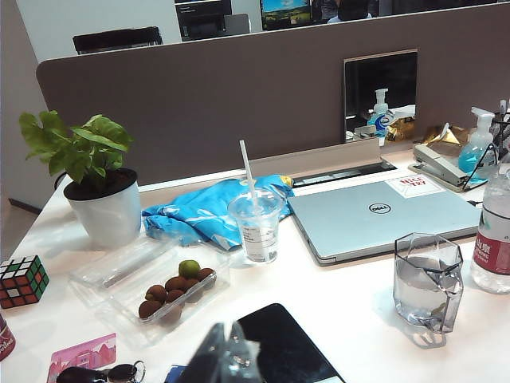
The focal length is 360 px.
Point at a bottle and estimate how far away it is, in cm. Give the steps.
Location: (491, 255)
Edges: (490, 176), (490, 291)
Apparent size = 291 - 176 = 115 px
True size: about 16.7 cm
Distance from the camera = focal length * true size / apparent size = 360 * 16.7 / 115 = 52.3 cm
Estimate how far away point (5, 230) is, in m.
2.418
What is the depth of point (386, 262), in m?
0.604
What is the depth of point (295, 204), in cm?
76.4
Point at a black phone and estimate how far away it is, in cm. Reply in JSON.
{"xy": [289, 357], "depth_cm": 44.8}
